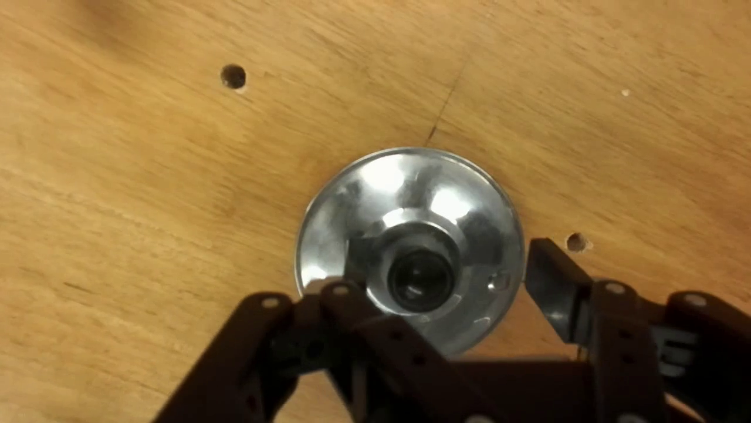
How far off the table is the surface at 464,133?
0.0 cm.
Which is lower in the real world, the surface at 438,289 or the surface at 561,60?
The surface at 561,60.
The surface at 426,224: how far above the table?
1.8 cm.
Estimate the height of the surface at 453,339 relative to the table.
1.6 cm.
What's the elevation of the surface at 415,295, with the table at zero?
3.2 cm.
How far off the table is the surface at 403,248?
2.6 cm.
